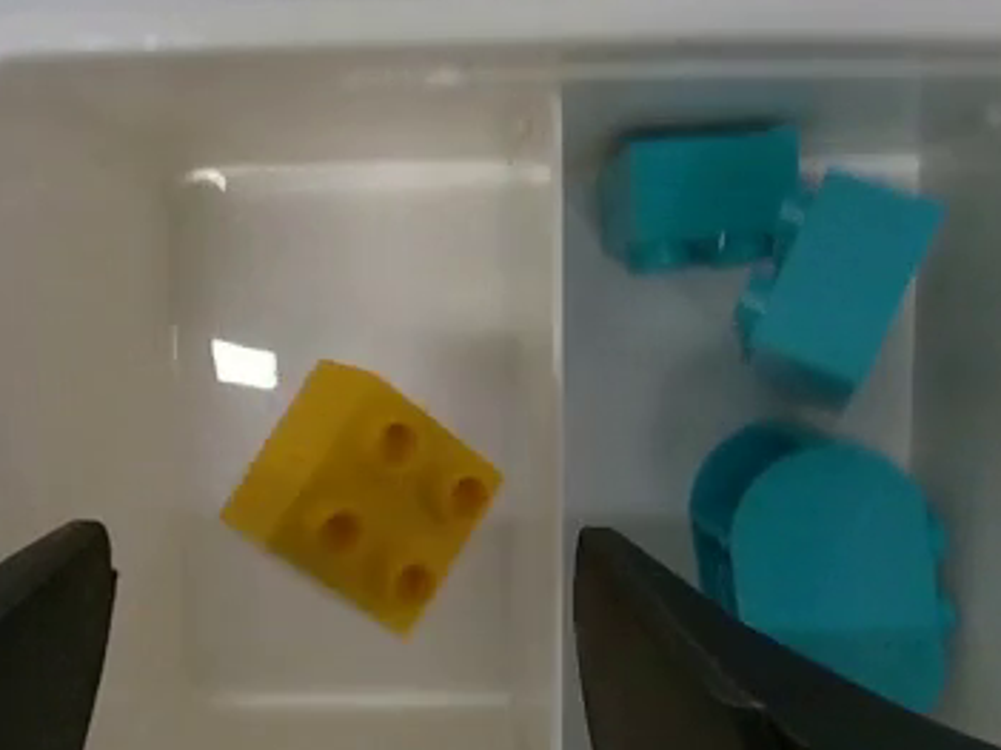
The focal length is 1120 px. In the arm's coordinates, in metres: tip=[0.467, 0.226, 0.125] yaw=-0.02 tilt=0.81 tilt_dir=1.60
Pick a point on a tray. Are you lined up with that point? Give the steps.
Tray: pixel (300, 32)
Spot straight below the gripper: (380, 468)
Offset right in the image: about -0.005 m
Offset up in the image: about 0.070 m
Image right, in the arm's axes = (cos(yaw), sin(yaw)) = (cos(-0.02), sin(-0.02)) = (1.000, -0.020)
Image up, in the arm's axes = (-sin(yaw), cos(yaw)) = (0.020, 1.000)
Move = offset right * image right + offset up * image up = -0.005 * (1.000, -0.020) + 0.070 * (0.020, 1.000) = (-0.004, 0.070) m
Goal = tip + move = (0.467, 0.226) + (-0.004, 0.070) = (0.463, 0.296) m
Distance to move = sqrt((-0.004)^2 + 0.070^2) = 0.070 m
Lined up (within 0.02 m)? 0.070 >= 0.02, so no
